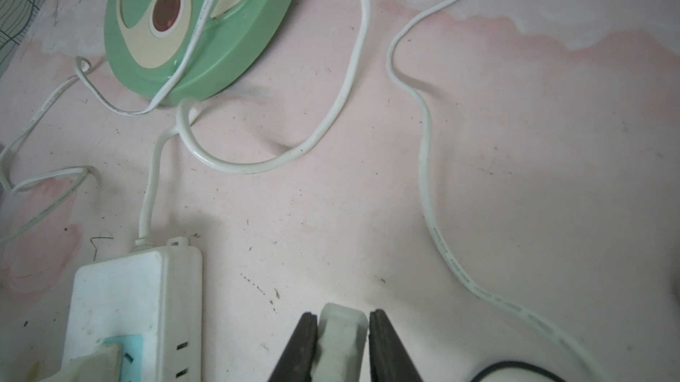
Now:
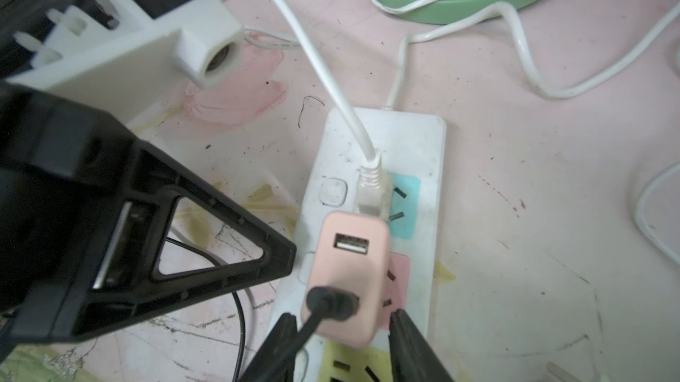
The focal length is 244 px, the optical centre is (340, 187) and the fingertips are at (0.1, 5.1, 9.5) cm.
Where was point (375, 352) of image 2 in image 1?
out of view
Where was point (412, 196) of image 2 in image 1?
[137, 359]
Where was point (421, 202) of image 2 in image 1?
[144, 363]
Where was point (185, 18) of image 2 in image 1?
out of view
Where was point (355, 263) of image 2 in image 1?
out of view
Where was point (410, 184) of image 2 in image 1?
[136, 344]
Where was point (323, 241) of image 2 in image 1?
out of view
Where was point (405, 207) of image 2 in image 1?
[132, 374]
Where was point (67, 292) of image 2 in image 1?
out of view
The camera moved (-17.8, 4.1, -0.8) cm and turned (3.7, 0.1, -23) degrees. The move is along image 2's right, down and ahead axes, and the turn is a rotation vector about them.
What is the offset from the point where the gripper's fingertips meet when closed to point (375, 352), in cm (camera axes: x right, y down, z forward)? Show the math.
Same point in image 1: out of view, so can't triangulate
Depth ≈ 11.4 cm
Right of the camera ≈ 1.7 cm
Down from the camera ≈ 7.2 cm
Offset = (right, down, depth) - fingertips = (1.7, 7.2, 11.4) - (0.1, 5.1, 9.5) = (1.6, 2.1, 1.9) cm
If I closed now, would that point be between the fingertips? no
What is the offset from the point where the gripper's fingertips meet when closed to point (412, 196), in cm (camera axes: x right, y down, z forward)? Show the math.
Same point in image 1: (137, 359)
Lens distortion: small
Corrected for the turn = (137, 359) rotated by (-3.7, -0.1, 23) degrees = (72, 285)
Disparity in x = 72 - 412 = -340 px
Pixels from centre = 72 - 340 = -268 px
Depth = (focal length · move right - pixels from centre · move ahead) / disparity = (244 · (-17.8) - (-268) · (-0.8)) / (-340) = (-4343.2 - 214.4) / (-340) = -4557.6 / (-340) = 13.4 cm
Right of the camera = (x - centre x) · depth / focal length = (412 - 340) · 13.4 / 244 = 4.0 cm
Down from the camera = (y - centre y) · depth / focal length = (196 - 187) · 13.4 / 244 = 0.5 cm
Offset = (right, down, depth) - fingertips = (4.0, 0.5, 13.4) - (0.1, 5.1, 9.5) = (3.9, -4.6, 3.9) cm
If I closed now, would that point be between the fingertips? no
